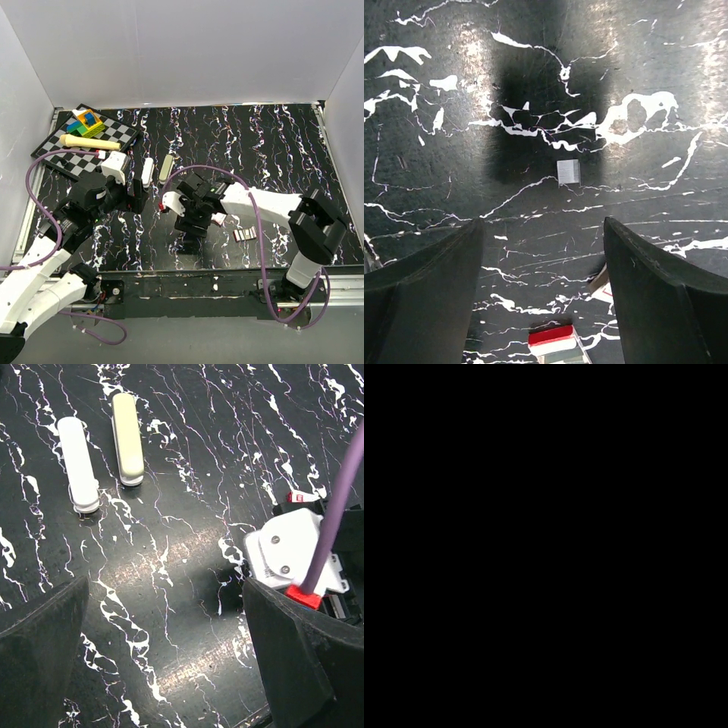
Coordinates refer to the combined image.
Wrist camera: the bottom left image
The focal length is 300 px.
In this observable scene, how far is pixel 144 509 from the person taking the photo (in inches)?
14.94

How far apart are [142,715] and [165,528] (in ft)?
0.711

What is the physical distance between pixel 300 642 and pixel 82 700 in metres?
0.298

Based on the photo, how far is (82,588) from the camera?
0.464 ft

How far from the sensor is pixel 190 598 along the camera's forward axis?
36.3 centimetres

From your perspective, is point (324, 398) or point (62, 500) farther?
point (324, 398)

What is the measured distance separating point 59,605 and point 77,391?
1.275 feet

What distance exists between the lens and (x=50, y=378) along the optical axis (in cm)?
39.9

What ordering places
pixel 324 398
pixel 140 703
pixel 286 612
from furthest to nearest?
pixel 324 398 > pixel 140 703 > pixel 286 612

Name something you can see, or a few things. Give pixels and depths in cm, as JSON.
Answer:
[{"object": "stapler", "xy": [77, 463], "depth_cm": 32.9}]

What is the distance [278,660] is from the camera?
10.5cm

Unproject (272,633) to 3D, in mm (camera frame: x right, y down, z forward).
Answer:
(34, 33, 111)

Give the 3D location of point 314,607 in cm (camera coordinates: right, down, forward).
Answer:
(7.5, 3.5, 17.1)

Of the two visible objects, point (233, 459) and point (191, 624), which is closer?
point (191, 624)

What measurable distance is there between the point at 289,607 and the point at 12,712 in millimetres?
91

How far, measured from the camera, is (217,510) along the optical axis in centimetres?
40.0

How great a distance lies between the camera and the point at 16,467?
0.359 metres

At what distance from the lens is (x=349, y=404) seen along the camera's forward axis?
1.627 ft
